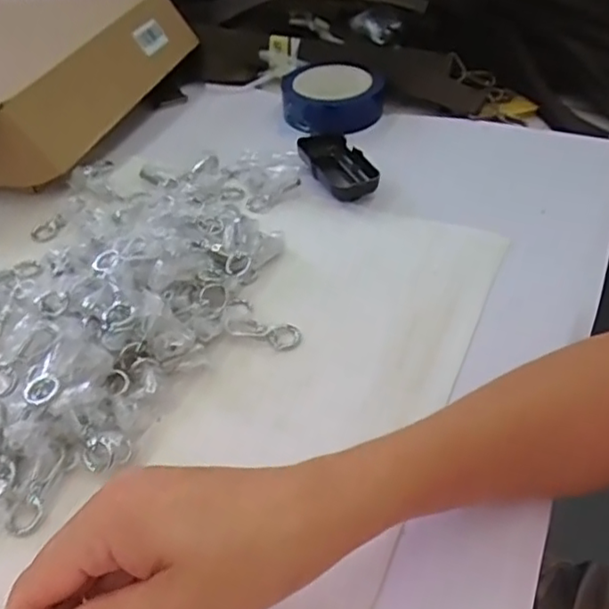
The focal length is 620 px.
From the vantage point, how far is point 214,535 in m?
0.251

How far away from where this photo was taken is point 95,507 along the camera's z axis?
25.1 centimetres

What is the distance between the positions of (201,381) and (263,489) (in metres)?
0.178

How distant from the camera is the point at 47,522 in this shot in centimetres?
37.7

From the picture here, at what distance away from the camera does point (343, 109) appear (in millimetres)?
694

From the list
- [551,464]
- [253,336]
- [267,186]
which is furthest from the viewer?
[267,186]

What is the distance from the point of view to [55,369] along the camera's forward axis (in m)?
0.396

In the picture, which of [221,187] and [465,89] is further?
[465,89]

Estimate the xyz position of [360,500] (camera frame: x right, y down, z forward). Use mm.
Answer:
(24, 85, 269)

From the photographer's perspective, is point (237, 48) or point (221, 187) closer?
point (221, 187)

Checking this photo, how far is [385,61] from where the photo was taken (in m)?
0.757

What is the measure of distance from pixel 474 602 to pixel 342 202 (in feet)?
1.209

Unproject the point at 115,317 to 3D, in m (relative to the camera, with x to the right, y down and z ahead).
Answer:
(-0.137, 0.009, 0.447)

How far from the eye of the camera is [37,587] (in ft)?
0.826

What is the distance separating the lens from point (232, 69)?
834 mm

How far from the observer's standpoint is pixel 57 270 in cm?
51.4

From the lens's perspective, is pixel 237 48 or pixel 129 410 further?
pixel 237 48

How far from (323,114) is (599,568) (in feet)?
1.708

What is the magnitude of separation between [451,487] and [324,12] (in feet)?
2.165

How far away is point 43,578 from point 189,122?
2.024ft

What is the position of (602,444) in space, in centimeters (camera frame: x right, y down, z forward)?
(16.5, 7.8, 34.3)

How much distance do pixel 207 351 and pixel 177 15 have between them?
517mm

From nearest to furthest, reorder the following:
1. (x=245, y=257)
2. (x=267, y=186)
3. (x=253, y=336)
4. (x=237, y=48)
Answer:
(x=253, y=336)
(x=245, y=257)
(x=267, y=186)
(x=237, y=48)
